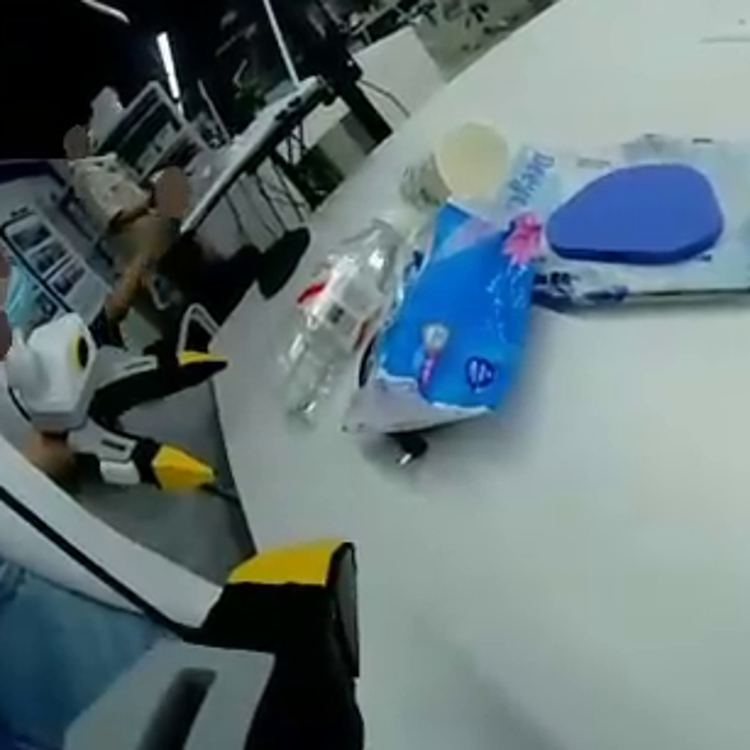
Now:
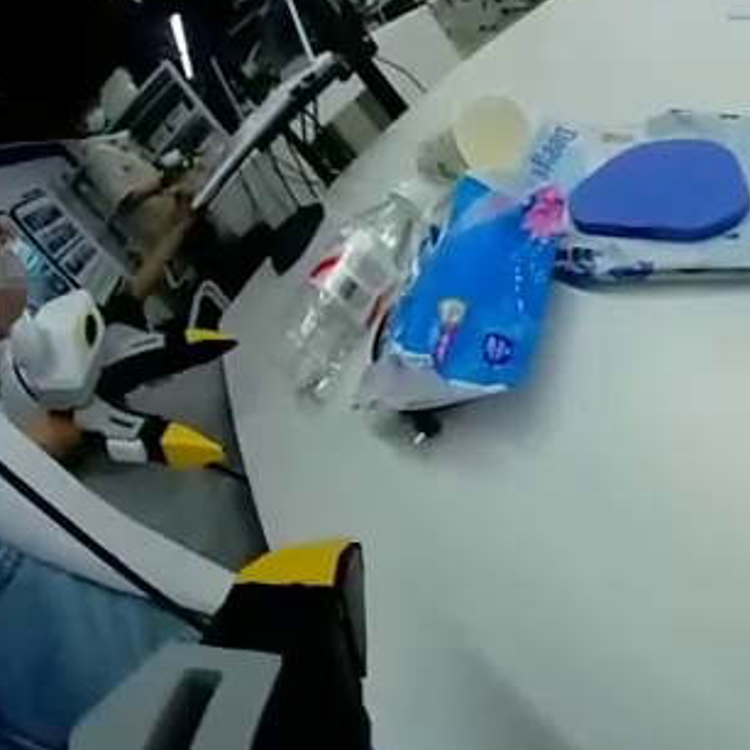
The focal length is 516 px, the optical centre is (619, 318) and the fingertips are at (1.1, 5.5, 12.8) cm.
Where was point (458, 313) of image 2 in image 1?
[441, 338]
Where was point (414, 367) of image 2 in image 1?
[399, 391]
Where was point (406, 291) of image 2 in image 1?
[391, 317]
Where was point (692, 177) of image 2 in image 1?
[666, 201]
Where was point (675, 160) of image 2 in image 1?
[649, 184]
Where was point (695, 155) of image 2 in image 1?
[668, 179]
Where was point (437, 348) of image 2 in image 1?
[422, 372]
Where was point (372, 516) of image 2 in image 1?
[362, 532]
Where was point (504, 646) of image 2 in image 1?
[494, 657]
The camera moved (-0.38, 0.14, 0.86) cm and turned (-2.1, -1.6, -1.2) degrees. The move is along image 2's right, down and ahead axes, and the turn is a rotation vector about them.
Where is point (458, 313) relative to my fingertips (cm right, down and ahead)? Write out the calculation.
Match in image 1: (441, 338)
Lens distortion: small
Without the rotation = (441, 338) rotated by (2.1, 1.6, 1.2) degrees = (457, 315)
Shift in y = 315 − 313 = 2 px, too small to triangulate
Estimated depth ≈ 24.7 cm
Right of the camera ≈ -8.0 cm
Down from the camera ≈ -0.2 cm
From the fingertips = (right, down, depth) − fingertips = (-8.0, -0.2, 24.7) − (1.1, 5.5, 12.8) = (-9.1, -5.7, 11.9) cm
Would closing now pinch that exact spot? no
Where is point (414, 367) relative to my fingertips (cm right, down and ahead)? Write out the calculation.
Match in image 1: (399, 391)
Lens distortion: too large to triangulate
Estimated depth ≈ 21.4 cm
Right of the camera ≈ -9.1 cm
Down from the camera ≈ 2.2 cm
From the fingertips = (right, down, depth) − fingertips = (-9.1, 2.2, 21.4) − (1.1, 5.5, 12.8) = (-10.2, -3.3, 8.6) cm
Would closing now pinch that exact spot? no
